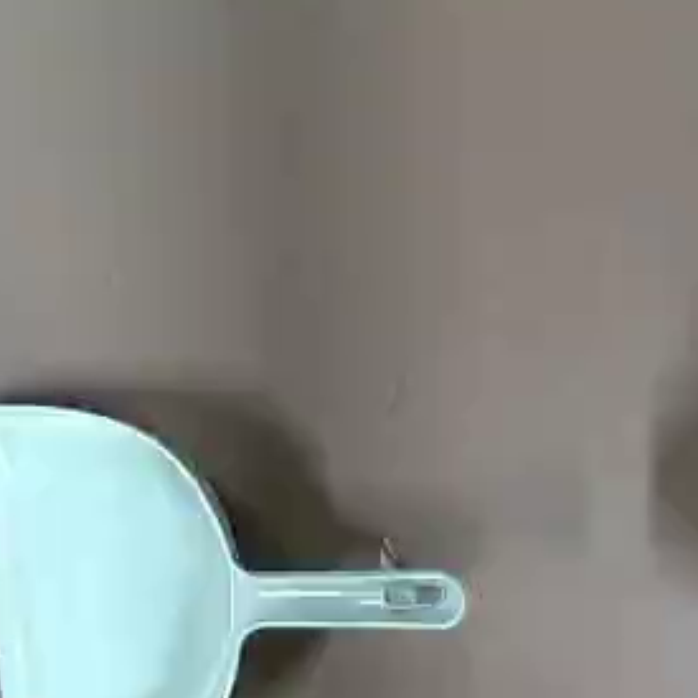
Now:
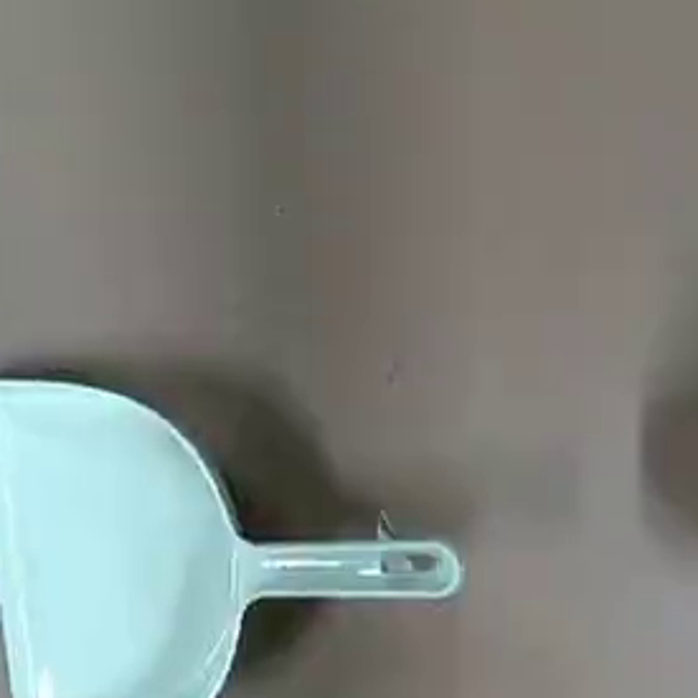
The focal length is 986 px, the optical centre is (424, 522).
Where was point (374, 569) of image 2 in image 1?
[377, 600]
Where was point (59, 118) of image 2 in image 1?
[56, 139]
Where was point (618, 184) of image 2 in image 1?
[625, 205]
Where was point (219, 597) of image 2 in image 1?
[217, 627]
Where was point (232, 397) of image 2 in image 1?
[231, 422]
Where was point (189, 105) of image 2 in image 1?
[188, 126]
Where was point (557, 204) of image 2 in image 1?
[563, 226]
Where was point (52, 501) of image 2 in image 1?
[47, 528]
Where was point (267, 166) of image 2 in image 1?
[267, 188]
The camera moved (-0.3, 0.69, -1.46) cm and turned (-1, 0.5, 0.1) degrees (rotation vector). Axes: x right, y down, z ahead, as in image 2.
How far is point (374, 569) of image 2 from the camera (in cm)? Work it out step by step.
In image 1: (377, 600)
Lens distortion: small
Corrected for the turn = (377, 600) rotated by (1, -0.5, -0.1) degrees = (369, 583)
Disparity in y = 583 - 569 = 14 px
Pixels from centre = 583 - 522 = 61 px
Depth = (focal length * move down - pixels from centre * move ahead) / disparity = (986 * 0.69 - 61 * (-1.46)) / 14 = (680.34 - (-89.06)) / 14 = 769.4 / 14 = 55.0 cm
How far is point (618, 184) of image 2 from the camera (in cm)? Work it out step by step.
In image 1: (625, 205)
Lens distortion: small
Corrected for the turn = (625, 205) rotated by (1, -0.5, -0.1) degrees = (617, 186)
Disparity in y = 186 - 184 = 2 px, too small to triangulate
Estimated depth: about 57.7 cm
